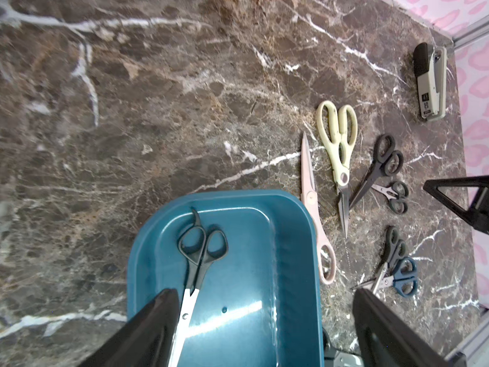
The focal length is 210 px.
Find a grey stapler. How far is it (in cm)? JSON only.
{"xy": [429, 56], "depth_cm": 42.9}
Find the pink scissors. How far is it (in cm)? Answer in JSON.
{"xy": [309, 198], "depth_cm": 28.5}
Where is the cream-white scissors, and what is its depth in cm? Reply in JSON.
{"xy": [340, 147], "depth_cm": 32.8}
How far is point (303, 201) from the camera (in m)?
0.284
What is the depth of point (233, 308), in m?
0.230
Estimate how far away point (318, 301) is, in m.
0.209
